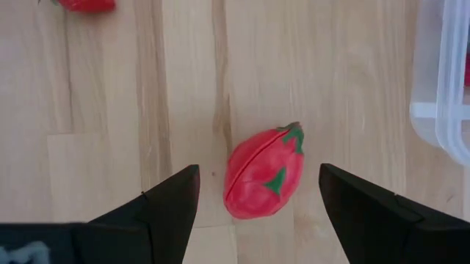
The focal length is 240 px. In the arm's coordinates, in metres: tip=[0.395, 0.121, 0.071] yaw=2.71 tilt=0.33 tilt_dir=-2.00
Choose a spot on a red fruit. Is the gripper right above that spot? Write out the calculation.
Red fruit: pixel (263, 174)
Spot straight below the gripper: (253, 163)
Error right in the image ≈ 0.005 m
Error up in the image ≈ -0.006 m
Image right, in the arm's axes = (cos(yaw), sin(yaw)) = (cos(2.71), sin(2.71)) = (-0.908, 0.418)
Image up, in the arm's axes = (-sin(yaw), cos(yaw)) = (-0.418, -0.908)
Move = error right × image right + error up × image up = 0.005 × (-0.908, 0.418) + (-0.006) × (-0.418, -0.908) = (-0.002, 0.008) m
New position = tip + move = (0.395, 0.121) + (-0.002, 0.008) = (0.393, 0.129) m
Distance to move = √((-0.002)² + 0.008²) = 0.008 m
Lined up (within 0.02 m)? 0.008 < 0.02, so yes
